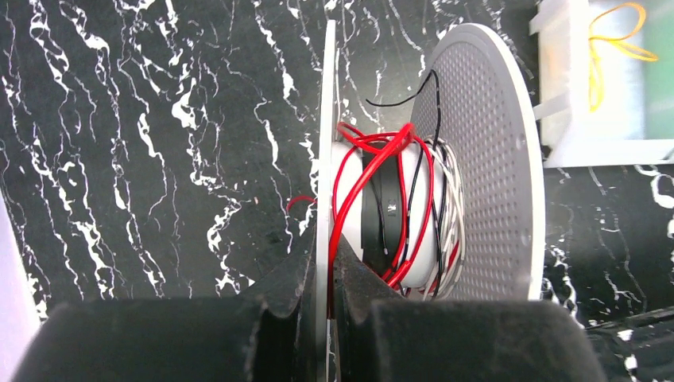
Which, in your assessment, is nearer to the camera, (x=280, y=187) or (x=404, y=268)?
(x=404, y=268)

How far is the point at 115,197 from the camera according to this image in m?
0.408

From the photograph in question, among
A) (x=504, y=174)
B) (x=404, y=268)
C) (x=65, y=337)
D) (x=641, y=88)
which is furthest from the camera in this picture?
(x=641, y=88)

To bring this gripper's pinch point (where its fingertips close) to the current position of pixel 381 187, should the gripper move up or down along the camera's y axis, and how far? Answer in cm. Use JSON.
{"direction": "up", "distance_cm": 2.1}

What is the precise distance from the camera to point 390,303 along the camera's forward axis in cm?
3.4

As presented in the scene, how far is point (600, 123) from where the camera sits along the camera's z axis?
348 mm

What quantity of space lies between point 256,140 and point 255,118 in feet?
0.079

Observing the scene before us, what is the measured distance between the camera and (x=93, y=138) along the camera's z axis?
16.09 inches

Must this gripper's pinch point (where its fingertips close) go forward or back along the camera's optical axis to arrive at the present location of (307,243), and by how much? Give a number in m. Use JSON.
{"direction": "back", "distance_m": 0.026}

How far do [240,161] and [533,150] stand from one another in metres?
0.332

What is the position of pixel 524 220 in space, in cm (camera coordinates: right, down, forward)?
(5.9, 0.8, 10.4)

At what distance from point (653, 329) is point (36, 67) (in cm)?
75.4

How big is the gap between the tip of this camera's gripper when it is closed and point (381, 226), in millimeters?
27

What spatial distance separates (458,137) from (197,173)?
32.0cm

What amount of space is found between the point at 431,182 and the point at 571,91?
0.713 feet

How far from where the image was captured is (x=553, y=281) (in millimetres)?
359

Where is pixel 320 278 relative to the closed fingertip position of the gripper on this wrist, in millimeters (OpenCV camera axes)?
(-1, 7, -49)

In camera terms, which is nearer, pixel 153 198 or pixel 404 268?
pixel 404 268

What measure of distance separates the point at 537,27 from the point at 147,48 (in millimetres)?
427

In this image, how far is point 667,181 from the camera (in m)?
0.345

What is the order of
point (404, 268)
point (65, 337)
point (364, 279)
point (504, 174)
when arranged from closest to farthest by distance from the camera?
point (65, 337) → point (364, 279) → point (504, 174) → point (404, 268)

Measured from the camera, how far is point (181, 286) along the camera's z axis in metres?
0.402

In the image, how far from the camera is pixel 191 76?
394mm

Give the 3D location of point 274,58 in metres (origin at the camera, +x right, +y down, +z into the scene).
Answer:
(-0.063, -0.152, 0.384)

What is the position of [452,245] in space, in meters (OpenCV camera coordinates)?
(0.052, 0.022, 0.147)

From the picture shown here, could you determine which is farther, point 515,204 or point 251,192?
point 251,192

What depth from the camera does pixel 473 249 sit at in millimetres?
135
